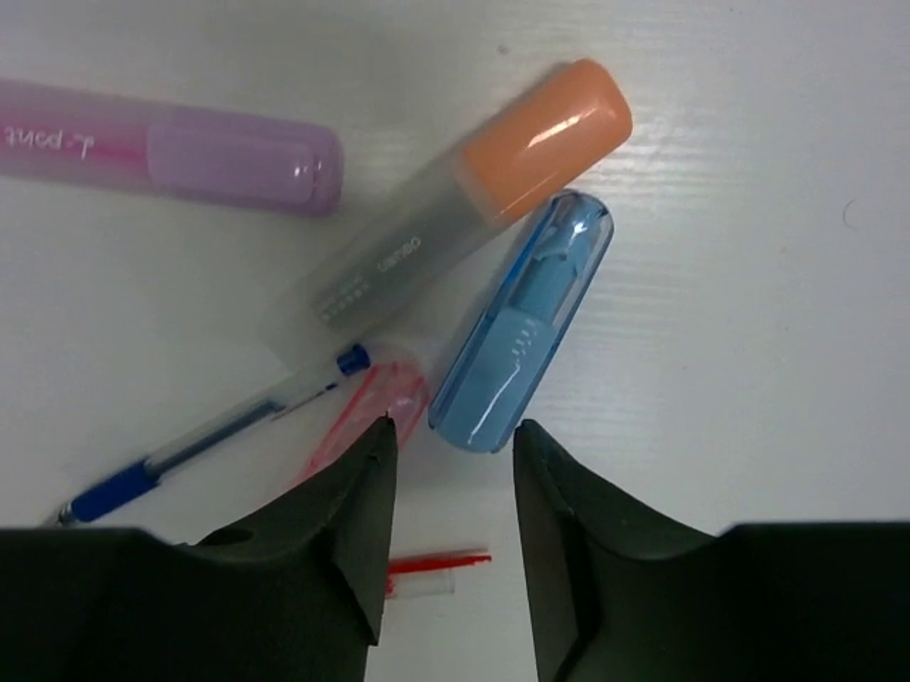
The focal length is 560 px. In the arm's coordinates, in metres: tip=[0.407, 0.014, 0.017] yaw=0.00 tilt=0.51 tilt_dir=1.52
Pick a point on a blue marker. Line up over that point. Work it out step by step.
Blue marker: pixel (523, 324)
Spot straight below the gripper: (453, 392)
Error right in the image ≈ 0.021 m
Error up in the image ≈ 0.021 m
Image right, in the arm's axes = (cos(yaw), sin(yaw)) = (cos(0.00), sin(0.00)) = (1.000, 0.000)
Image up, in the arm's axes = (-sin(yaw), cos(yaw)) = (0.000, 1.000)
Move = error right × image right + error up × image up = 0.021 × (1.000, 0.000) + 0.021 × (0.000, 1.000) = (0.021, 0.021) m
Goal = tip + move = (0.407, 0.014) + (0.021, 0.021) = (0.428, 0.035) m
Distance to move = √(0.021² + 0.021²) = 0.030 m
Lined up before the move (within 0.02 m)? 0.030 ≥ 0.02, so no
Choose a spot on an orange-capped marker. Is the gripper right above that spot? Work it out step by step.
Orange-capped marker: pixel (471, 201)
Spot straight below the gripper: (453, 392)
Error right in the image ≈ 0.005 m
Error up in the image ≈ 0.057 m
Image right, in the arm's axes = (cos(yaw), sin(yaw)) = (cos(0.00), sin(0.00)) = (1.000, 0.000)
Image up, in the arm's axes = (-sin(yaw), cos(yaw)) = (0.000, 1.000)
Move = error right × image right + error up × image up = 0.005 × (1.000, 0.000) + 0.057 × (0.000, 1.000) = (0.005, 0.057) m
Goal = tip + move = (0.407, 0.014) + (0.005, 0.057) = (0.412, 0.071) m
Distance to move = √(0.005² + 0.057²) = 0.057 m
Lined up (within 0.02 m)? 0.057 ≥ 0.02, so no
